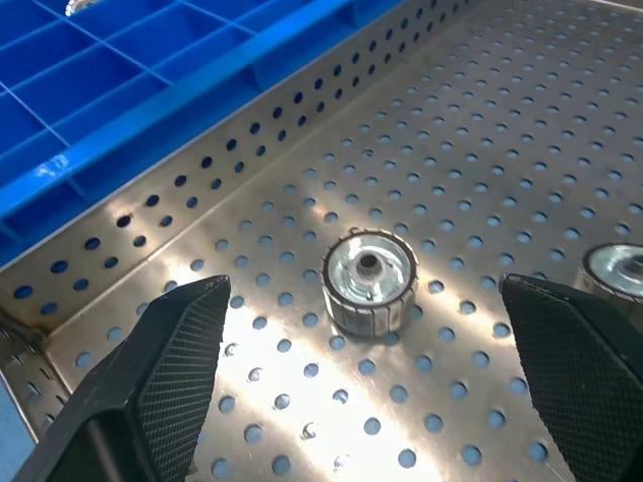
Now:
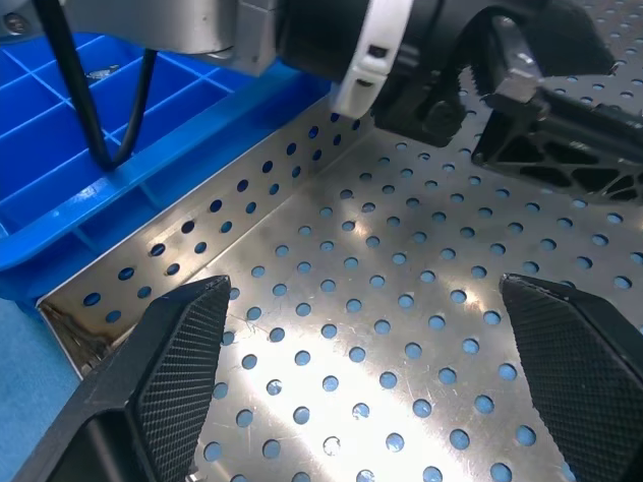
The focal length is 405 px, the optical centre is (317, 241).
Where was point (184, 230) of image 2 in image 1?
[120, 223]
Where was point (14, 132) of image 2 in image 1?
out of view
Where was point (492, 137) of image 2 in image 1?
moved
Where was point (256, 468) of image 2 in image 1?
hidden
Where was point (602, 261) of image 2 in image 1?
[524, 256]
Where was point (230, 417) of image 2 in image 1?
hidden
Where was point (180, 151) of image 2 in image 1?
[110, 146]
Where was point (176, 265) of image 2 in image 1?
[114, 258]
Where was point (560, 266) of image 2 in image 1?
[485, 260]
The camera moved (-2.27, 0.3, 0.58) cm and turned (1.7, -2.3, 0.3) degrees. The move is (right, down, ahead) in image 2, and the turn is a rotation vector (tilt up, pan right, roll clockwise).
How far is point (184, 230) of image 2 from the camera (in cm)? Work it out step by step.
Same point in image 1: (120, 223)
Lens distortion: small
With the camera's turn undone = (120, 223) rotated by (-1.7, 2.3, -0.3) degrees = (140, 236)
Disparity in x = 140 - 184 = -44 px
Pixels from centre = 140 - 317 = -177 px
Depth = (focal length * move right - pixels from centre * move ahead) / disparity = (405 * (-2.27) - (-177) * 0.58) / (-44) = (-919.35 - (-102.66)) / (-44) = -816.69 / (-44) = 18.6 cm
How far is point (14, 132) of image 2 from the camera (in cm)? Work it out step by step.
Same point in image 1: out of view, so can't triangulate
Depth by eye: about 21.4 cm
